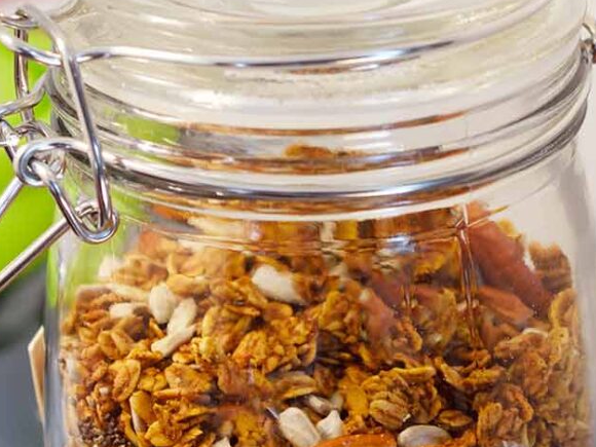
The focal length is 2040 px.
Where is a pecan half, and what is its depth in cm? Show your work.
Location: (505, 262)
Endpoints: (470, 210), (543, 309)
Apparent size = √((543 - 470)² + (309 - 210)²) = 123 px
Actual size ≈ 2.4 cm
Depth = focal length · actual size / apparent size = 2040 · 2.4 / 123 = 39.8 cm
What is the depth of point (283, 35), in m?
0.360
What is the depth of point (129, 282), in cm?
39.6
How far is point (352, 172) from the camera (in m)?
0.368
